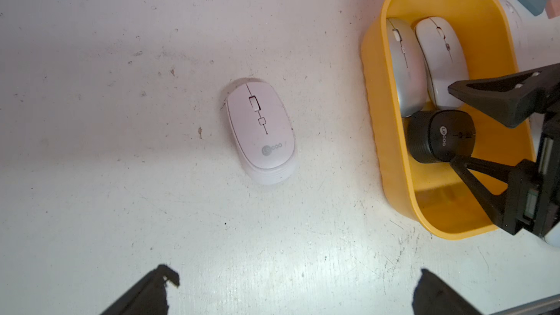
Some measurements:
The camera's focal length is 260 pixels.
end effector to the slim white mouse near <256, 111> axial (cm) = 17.5
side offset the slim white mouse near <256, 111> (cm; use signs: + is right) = -3.2
